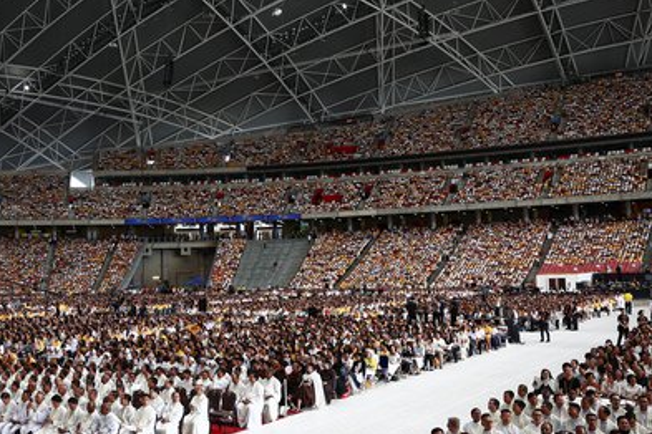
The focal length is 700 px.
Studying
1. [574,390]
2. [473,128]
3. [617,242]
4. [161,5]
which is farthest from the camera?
[473,128]

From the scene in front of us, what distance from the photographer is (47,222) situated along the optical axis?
191 ft

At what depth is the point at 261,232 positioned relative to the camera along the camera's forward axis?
63.2 meters

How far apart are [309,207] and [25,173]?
87.8 feet

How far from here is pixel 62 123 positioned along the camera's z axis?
179 ft

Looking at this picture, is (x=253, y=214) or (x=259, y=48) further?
(x=253, y=214)

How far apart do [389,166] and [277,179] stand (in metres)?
9.93

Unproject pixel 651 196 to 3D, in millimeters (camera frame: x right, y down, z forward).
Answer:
(20634, -1385, 47479)

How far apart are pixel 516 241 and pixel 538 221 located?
151 inches

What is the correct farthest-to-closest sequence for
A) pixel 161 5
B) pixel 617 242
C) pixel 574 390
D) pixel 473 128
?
pixel 473 128 → pixel 617 242 → pixel 161 5 → pixel 574 390

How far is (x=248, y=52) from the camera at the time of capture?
157ft

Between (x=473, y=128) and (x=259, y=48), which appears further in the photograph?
(x=473, y=128)

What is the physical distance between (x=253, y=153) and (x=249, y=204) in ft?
18.6

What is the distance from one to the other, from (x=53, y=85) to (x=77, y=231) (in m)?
20.8

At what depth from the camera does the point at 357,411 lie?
1598 cm

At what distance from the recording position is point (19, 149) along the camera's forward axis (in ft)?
195

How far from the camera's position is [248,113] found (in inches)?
2302

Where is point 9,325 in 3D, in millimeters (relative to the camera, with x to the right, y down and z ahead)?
(-12638, 4357, 26730)

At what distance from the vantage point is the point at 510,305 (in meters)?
33.0

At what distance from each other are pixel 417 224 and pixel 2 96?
33.6 metres

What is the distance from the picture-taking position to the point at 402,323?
86.4 feet

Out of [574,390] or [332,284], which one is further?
[332,284]

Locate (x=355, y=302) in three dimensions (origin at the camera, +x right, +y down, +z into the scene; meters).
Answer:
(1.50, 4.50, 37.47)
